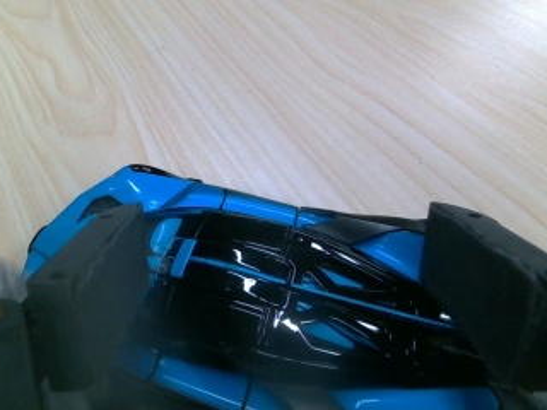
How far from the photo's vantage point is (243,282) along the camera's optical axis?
0.304 ft

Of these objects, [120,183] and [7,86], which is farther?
[7,86]

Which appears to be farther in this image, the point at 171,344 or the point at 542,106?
the point at 542,106

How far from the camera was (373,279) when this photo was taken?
0.10 meters

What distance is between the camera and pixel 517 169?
0.502 ft

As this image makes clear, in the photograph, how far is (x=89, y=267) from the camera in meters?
0.06

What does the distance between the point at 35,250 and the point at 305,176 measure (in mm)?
100

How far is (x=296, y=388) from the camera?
8.0 cm

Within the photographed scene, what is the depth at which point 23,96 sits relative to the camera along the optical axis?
19.0 cm

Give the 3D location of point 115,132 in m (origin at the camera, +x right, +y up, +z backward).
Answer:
(-0.075, 0.035, -0.172)

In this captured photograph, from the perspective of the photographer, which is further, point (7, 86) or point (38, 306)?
point (7, 86)

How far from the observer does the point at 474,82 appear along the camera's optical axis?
7.12 inches

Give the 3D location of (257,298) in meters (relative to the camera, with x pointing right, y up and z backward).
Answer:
(-0.004, -0.023, -0.091)

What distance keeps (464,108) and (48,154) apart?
0.19 metres

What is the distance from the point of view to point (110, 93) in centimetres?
18.8

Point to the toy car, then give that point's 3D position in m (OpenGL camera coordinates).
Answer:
(267, 289), at (-0.002, -0.021, -0.092)

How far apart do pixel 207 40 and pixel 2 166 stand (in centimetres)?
12.4

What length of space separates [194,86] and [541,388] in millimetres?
176
